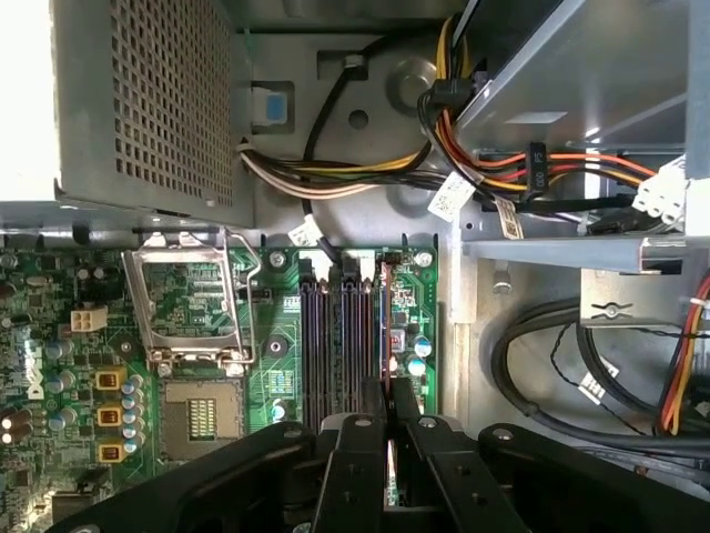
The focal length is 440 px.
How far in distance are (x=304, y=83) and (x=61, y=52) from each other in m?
0.161

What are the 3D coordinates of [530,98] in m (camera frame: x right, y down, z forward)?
(0.055, -0.054, 0.137)

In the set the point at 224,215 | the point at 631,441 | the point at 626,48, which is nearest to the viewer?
the point at 626,48

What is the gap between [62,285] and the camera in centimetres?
21.6

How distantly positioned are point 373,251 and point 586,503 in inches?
5.54

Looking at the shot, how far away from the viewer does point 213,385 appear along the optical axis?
0.219 metres

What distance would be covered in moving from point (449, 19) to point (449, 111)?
48 millimetres

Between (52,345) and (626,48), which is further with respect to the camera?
(52,345)

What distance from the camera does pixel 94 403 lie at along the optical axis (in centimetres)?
21.9

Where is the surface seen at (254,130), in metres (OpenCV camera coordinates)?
(-0.051, -0.071, 0.221)

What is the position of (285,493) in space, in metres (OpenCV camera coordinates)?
(-0.017, 0.054, 0.106)

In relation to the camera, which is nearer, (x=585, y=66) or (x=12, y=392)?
(x=585, y=66)

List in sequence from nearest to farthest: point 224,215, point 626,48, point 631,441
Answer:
point 626,48, point 224,215, point 631,441

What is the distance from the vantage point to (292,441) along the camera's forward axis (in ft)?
0.351

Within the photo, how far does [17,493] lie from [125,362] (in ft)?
0.292

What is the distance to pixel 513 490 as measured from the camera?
10.4 cm

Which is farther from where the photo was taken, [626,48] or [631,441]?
[631,441]

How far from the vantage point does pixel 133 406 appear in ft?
0.711

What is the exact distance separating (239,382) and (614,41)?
7.87 inches

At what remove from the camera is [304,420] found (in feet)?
0.719

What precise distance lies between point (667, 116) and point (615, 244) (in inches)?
4.00

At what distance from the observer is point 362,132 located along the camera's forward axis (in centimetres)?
22.3

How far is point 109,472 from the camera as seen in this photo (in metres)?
0.222
